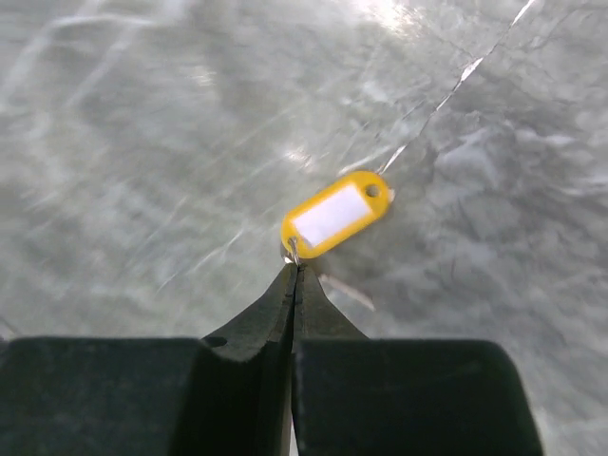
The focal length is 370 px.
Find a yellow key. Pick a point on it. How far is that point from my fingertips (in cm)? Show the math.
Where the fingertips would meet: pixel (297, 272), depth ≈ 14.9 cm
Yellow key: pixel (357, 199), depth ≈ 15.6 cm
Ahead = object depth - fingertip depth = 15.6 - 14.9 = 0.7 cm
Right of the fingertips ≈ 2.5 cm
Down from the fingertips ≈ -3.0 cm
Total distance = sqrt(ahead^2 + right^2 + down^2) = sqrt(0.7^2 + 2.5^2 + (-3.0)^2) = 4.0 cm
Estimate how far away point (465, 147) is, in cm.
14.5
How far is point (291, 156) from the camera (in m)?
0.166
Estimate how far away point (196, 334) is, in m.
0.219
